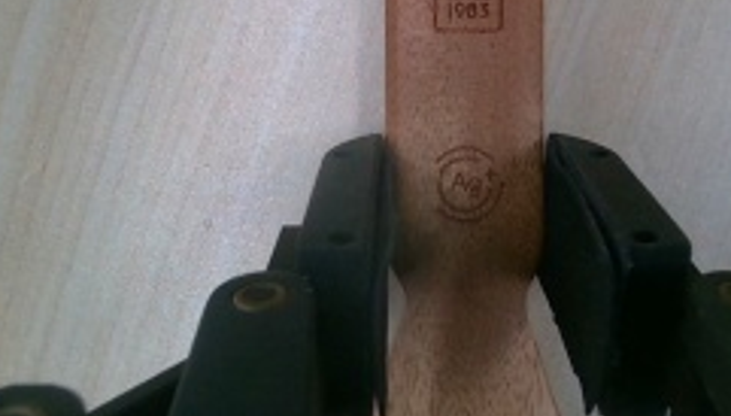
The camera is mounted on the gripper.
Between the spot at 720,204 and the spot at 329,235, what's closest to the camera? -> The spot at 329,235
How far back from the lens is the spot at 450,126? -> 8.8 cm
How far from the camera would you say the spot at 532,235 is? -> 8.9 cm
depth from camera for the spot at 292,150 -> 11.1 cm
